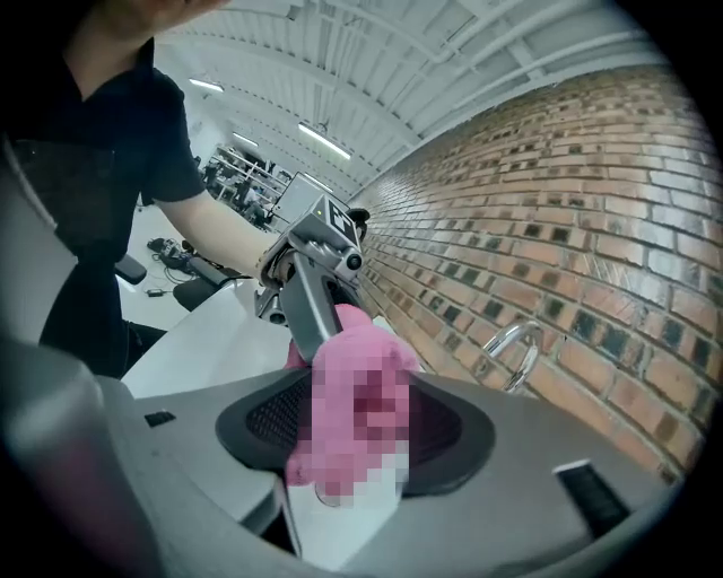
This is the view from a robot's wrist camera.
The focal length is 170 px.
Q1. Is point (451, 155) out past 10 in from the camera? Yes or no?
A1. yes

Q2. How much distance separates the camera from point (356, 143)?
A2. Its depth is about 102.8 in.

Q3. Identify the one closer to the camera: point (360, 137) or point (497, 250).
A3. Looks like point (497, 250).

